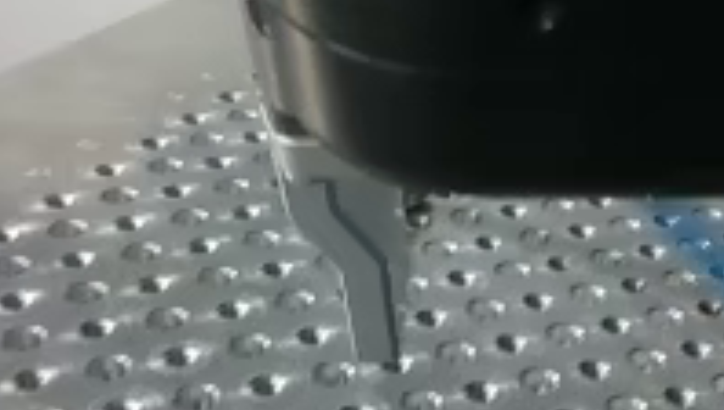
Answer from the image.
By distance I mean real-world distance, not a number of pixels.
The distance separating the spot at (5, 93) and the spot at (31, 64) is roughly 0.02 m.
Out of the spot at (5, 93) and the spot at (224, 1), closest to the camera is the spot at (5, 93).
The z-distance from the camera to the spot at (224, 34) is 0.40 m.
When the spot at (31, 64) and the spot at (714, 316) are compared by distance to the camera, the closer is the spot at (714, 316).
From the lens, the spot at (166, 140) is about 0.33 m away.
